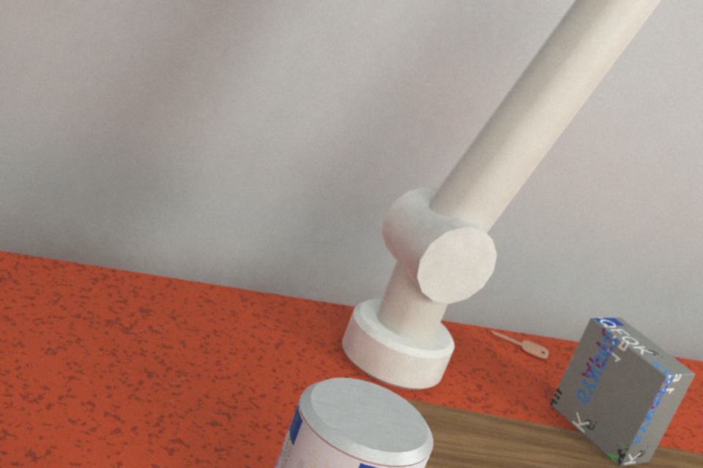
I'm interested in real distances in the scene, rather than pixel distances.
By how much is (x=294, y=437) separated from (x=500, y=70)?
23.40 inches

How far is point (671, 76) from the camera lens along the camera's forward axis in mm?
1049

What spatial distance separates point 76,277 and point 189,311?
0.09 m

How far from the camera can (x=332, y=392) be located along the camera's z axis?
49.2 cm

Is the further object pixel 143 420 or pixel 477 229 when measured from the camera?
pixel 477 229

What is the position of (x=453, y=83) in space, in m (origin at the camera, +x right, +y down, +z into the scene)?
(0.096, -0.142, 0.982)

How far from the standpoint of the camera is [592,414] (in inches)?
31.29

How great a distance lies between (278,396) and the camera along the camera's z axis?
2.325ft

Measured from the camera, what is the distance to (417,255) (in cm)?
73.4

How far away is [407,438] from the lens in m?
0.48

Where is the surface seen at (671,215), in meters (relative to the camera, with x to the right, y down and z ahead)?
(0.348, -0.020, 1.130)

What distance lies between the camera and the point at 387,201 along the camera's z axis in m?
1.02

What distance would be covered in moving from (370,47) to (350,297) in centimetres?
26.2

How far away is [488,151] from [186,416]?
0.909 ft

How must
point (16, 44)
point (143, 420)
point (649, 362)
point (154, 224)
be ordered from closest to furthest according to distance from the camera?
point (143, 420), point (649, 362), point (16, 44), point (154, 224)

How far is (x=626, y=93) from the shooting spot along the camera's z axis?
1042 millimetres
